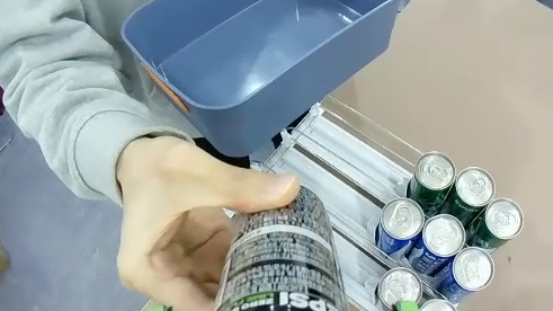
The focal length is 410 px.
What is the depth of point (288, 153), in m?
0.669
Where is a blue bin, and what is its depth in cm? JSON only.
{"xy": [246, 44], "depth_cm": 47.2}
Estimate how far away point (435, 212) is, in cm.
53.1
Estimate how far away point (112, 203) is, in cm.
172.6
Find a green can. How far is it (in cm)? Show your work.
Pixel: (434, 174)
Edges: (413, 173), (449, 191)
Apparent span = √((449 - 413)² + (191 - 173)²) = 40 px
Physical span ≈ 5.0 cm
Distance = focal length × physical span / apparent span = 410 × 5.0 / 40 = 51.2 cm
